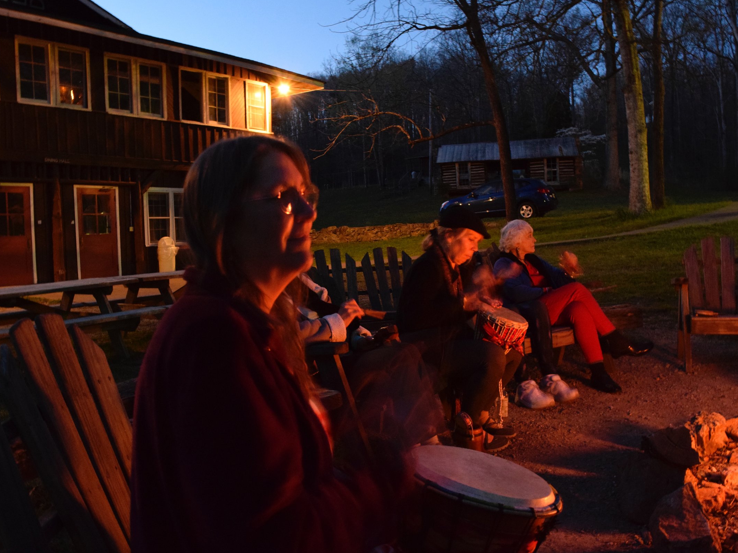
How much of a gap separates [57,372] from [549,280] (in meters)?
4.96

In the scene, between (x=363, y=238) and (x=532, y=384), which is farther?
(x=363, y=238)

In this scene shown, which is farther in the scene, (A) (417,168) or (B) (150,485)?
(A) (417,168)

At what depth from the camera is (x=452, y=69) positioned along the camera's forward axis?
3127 cm

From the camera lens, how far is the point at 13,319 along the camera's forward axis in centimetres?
782

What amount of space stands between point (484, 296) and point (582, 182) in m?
44.5

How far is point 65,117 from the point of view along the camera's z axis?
1658 centimetres

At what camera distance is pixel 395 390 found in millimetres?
2374

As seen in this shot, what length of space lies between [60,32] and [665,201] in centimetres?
1958

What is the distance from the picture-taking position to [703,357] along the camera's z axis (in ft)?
22.0

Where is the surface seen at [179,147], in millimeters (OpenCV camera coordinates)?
(-5191, -3554, 18955)

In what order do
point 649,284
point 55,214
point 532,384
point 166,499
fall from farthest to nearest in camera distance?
point 55,214 > point 649,284 > point 532,384 > point 166,499

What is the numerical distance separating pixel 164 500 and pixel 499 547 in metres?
1.14

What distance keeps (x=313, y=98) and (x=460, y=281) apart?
6877 cm

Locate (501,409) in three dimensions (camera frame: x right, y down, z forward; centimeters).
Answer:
(98, 98, 514)

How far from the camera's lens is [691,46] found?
1001 inches

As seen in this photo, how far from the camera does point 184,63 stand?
62.7 ft

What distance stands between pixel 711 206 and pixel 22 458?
25.0 meters

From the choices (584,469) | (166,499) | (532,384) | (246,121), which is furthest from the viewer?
(246,121)

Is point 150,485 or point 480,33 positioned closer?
point 150,485

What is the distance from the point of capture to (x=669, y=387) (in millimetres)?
5998

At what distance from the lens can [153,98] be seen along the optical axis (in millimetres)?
18650

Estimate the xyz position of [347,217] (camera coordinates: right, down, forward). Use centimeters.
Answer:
(-133, -367, 4293)
